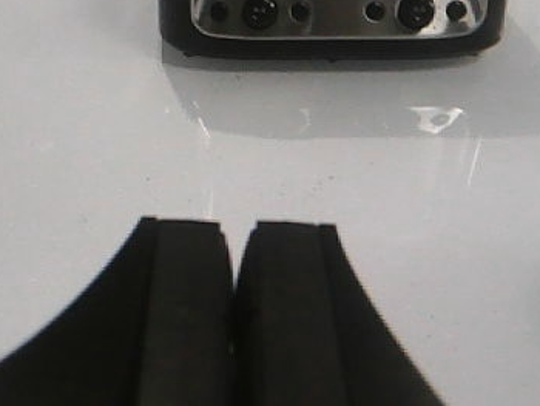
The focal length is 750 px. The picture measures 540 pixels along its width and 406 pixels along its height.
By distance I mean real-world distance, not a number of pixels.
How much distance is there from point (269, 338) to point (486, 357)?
287 mm

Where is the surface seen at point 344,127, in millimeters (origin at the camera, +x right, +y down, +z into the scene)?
(51, -51, 511)

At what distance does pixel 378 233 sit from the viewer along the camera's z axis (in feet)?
1.379

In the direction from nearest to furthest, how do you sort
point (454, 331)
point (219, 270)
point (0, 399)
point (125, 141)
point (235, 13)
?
point (0, 399)
point (219, 270)
point (454, 331)
point (125, 141)
point (235, 13)

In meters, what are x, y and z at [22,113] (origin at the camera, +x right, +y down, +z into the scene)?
(-0.171, -0.061, 0.514)

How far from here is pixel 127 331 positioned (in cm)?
8.9

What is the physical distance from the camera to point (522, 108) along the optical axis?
0.536 meters

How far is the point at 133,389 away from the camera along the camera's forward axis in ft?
0.264

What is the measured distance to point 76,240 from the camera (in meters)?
0.408

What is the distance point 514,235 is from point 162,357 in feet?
1.203

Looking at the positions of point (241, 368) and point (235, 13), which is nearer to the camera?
point (241, 368)

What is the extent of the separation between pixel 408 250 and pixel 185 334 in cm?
33.0

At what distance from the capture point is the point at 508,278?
1.303ft

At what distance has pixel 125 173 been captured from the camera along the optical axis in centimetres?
45.9

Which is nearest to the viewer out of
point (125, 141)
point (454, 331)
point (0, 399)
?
point (0, 399)

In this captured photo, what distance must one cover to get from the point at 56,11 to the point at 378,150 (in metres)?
0.342

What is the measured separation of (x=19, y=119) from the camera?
507 millimetres

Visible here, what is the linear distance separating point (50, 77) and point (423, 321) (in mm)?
336

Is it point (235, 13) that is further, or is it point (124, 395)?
point (235, 13)

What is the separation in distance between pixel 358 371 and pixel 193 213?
348 millimetres

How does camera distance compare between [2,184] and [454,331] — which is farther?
[2,184]

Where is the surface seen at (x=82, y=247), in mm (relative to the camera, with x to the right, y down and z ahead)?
(-99, 23, 404)

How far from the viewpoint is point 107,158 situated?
472 mm
